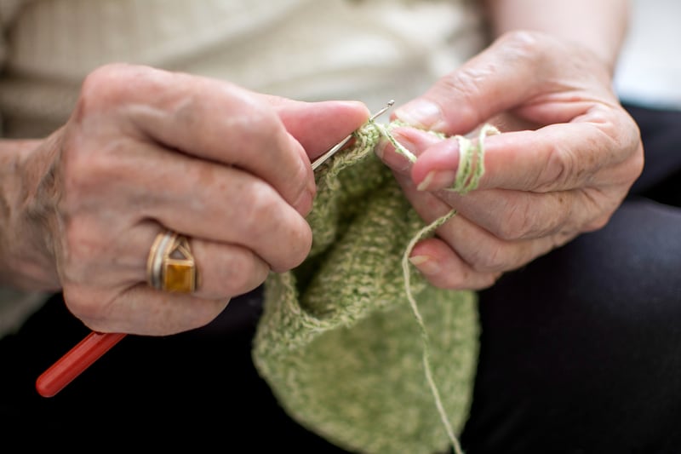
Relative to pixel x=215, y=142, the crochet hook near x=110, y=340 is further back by 50 millimeters.
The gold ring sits 317 millimeters from the camera.
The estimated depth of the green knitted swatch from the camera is 493 millimeters.
